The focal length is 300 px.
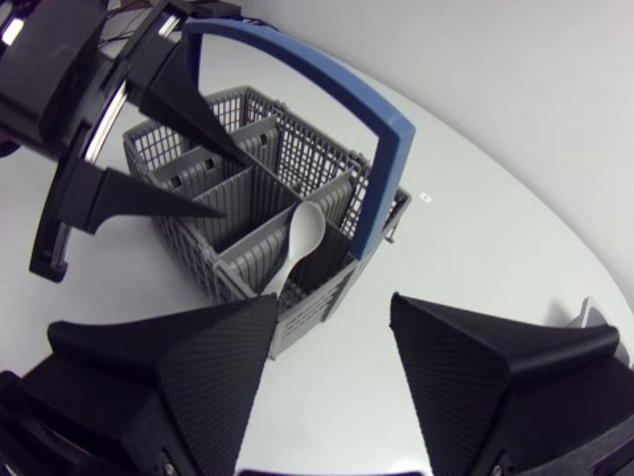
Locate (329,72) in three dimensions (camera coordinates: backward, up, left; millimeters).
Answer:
(-132, 81, -5)

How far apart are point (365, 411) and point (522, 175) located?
570 mm

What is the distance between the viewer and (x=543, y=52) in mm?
358

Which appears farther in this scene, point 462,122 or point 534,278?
point 462,122

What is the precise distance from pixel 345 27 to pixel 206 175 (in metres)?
0.64

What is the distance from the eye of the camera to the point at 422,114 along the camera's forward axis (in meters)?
0.58

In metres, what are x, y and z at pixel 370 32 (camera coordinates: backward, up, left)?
(-0.599, 0.499, -0.123)

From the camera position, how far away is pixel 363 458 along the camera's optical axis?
8.23 inches

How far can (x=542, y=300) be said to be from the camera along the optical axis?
34.3 cm

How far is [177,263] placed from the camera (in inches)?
11.37

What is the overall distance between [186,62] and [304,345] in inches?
10.84

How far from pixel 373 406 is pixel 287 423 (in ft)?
0.26

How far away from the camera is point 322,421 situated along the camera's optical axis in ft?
0.74

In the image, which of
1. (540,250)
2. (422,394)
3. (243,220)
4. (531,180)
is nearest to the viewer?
(422,394)

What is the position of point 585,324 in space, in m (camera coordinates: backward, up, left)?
(-0.263, -0.121, -0.347)

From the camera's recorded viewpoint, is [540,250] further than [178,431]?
Yes

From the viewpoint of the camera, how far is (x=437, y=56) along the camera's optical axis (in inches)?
20.62

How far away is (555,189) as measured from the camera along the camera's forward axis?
0.48 m

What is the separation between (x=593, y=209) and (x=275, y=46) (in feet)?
2.18

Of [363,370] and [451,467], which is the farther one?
[363,370]

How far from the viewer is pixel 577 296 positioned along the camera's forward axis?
1.178ft

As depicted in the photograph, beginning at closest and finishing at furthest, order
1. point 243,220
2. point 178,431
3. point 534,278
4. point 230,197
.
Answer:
point 178,431 → point 230,197 → point 243,220 → point 534,278

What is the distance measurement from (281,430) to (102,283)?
0.23 meters
